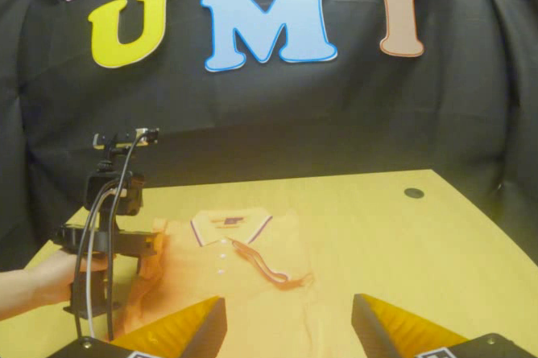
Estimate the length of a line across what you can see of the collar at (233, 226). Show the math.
Actual size ~ 15.7 cm
Edges: (192, 229), (267, 224)
Size in pixels = sqrt((267 - 192)**2 + (229 - 224)**2) = 75 px
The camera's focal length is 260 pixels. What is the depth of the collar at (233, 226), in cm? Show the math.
Depth = focal length * actual size / size in pixels = 260 * 15.7 / 75 = 54.4 cm
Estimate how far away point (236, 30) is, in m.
0.575
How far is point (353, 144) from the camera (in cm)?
73.5
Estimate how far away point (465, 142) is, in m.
0.703
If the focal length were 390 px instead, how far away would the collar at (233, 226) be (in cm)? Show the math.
Depth = focal length * actual size / size in pixels = 390 * 15.7 / 75 = 81.6 cm
